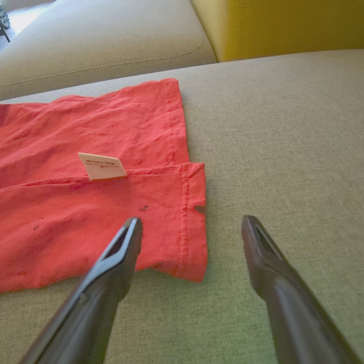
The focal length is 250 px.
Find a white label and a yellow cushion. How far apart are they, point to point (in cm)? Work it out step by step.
White label: at (101, 165), depth ≈ 18.2 cm
Yellow cushion: at (294, 26), depth ≈ 44.8 cm
Gap in the image plane ≈ 39.3 cm
Depth gap = 44.8 − 18.2 = 26.6 cm
Distance = √(gap in the image plane² + depth gap²) = √(39.3² + 26.6²) = 47.5 cm
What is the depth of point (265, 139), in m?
0.22
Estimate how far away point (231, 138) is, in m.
0.23
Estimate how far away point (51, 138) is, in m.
0.23
